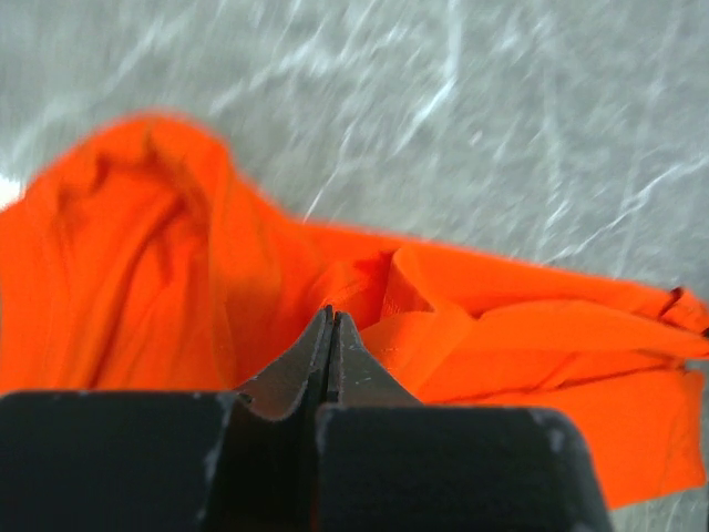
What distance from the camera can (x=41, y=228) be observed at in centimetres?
19.6

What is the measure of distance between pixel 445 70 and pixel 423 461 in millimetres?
337

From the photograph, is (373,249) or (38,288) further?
(373,249)

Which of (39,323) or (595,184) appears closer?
(39,323)

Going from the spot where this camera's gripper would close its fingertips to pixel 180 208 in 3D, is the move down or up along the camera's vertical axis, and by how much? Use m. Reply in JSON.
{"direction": "up", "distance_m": 0.049}

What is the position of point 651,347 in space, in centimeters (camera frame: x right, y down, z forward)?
(27.7, 7.3, 39.7)

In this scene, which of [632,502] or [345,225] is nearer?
[345,225]

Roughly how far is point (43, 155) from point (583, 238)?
1.327 ft

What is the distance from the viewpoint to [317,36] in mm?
272

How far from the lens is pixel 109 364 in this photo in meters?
0.211

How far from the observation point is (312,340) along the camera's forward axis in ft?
0.370

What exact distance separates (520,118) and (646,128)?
0.621ft

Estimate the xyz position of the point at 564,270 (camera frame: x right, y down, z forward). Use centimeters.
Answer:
(18.5, 0.2, 37.7)

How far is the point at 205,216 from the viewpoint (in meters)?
0.228

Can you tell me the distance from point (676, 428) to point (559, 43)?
400 mm

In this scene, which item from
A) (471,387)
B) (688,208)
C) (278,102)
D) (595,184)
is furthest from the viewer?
(688,208)

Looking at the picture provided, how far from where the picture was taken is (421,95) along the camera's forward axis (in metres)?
0.309

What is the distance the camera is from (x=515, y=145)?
353mm

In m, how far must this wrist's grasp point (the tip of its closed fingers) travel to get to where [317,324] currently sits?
0.021

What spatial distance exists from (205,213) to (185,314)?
0.054 meters

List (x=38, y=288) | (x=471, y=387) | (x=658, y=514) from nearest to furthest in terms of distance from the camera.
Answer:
(x=38, y=288), (x=471, y=387), (x=658, y=514)

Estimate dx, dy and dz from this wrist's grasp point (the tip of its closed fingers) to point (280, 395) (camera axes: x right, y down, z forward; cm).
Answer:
(-0.7, 0.5, -7.1)

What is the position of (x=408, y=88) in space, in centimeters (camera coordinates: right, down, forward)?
(3.9, -12.7, 30.4)

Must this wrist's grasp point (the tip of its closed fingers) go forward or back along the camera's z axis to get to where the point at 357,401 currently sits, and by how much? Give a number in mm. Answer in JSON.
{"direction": "back", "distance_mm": 116}

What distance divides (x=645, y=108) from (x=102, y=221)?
505 millimetres

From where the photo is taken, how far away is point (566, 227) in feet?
1.252

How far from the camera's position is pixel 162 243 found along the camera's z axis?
22.5cm
